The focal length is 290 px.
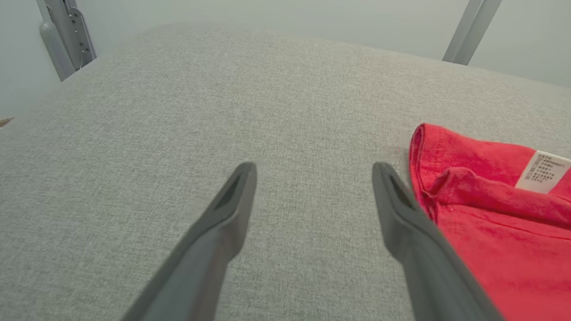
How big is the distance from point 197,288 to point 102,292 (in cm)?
12.9

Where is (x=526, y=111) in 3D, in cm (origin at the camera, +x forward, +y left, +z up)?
(32.2, -29.1, 5.9)

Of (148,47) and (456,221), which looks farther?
(148,47)

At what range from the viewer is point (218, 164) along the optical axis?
22.2 centimetres

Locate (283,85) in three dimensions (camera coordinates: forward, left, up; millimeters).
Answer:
(308, 2, 81)

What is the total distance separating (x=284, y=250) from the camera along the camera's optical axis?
0.18 meters

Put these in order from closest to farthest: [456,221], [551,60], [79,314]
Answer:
[79,314], [456,221], [551,60]

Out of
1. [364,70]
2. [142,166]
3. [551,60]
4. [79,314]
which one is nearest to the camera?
[79,314]

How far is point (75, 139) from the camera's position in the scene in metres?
0.23

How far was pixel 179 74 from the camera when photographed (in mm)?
313

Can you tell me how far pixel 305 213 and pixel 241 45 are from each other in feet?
0.89

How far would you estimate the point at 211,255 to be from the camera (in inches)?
2.82

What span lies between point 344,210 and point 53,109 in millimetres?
274

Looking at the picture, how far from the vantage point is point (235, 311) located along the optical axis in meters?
0.16

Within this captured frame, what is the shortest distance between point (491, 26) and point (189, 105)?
0.75 m

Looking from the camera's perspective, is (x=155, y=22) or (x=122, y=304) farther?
(x=155, y=22)

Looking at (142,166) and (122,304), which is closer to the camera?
(122,304)

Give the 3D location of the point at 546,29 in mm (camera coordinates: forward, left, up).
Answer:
(633, -634, 320)

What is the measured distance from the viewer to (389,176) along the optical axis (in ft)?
0.31

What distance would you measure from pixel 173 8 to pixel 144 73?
0.53m

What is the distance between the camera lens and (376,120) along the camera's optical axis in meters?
0.28

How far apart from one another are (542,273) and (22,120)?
424mm

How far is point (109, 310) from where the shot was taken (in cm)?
15.4
